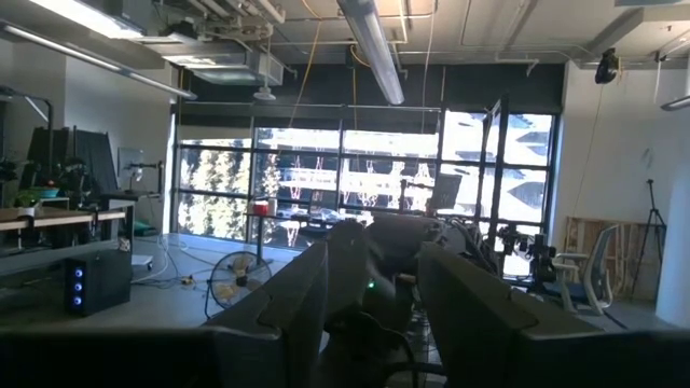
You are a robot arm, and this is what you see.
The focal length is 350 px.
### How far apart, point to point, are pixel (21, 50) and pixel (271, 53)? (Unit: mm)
2693 millimetres

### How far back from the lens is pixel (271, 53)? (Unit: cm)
452.6 centimetres

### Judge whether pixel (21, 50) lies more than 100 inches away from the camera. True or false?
True

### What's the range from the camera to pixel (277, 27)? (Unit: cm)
383.2 centimetres

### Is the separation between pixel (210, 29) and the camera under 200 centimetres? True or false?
False

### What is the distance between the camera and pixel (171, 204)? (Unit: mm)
5181 millimetres

